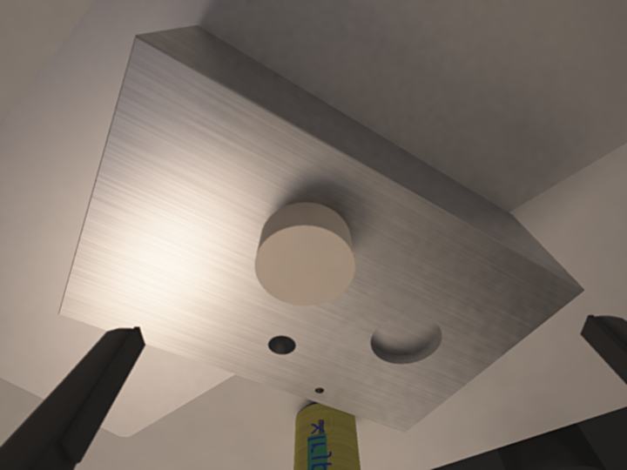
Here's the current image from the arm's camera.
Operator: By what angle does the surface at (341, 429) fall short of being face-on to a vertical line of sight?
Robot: 90 degrees
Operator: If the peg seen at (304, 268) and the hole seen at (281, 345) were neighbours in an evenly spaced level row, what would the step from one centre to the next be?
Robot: 6 centimetres
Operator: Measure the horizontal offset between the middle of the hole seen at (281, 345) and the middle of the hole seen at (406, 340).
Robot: 6 centimetres
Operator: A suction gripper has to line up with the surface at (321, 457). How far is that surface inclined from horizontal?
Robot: 90 degrees
